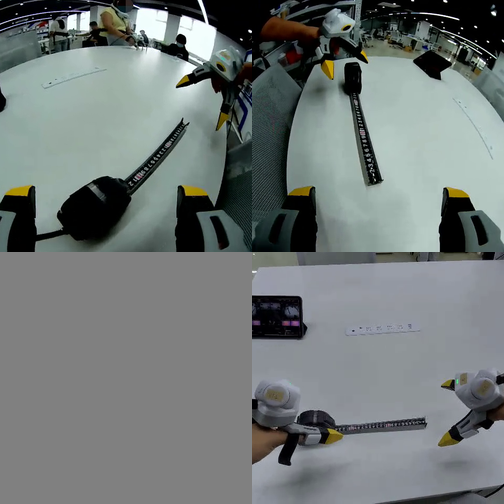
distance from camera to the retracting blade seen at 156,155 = 0.231 m
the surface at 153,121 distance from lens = 0.321 m
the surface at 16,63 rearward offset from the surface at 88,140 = 0.360 m
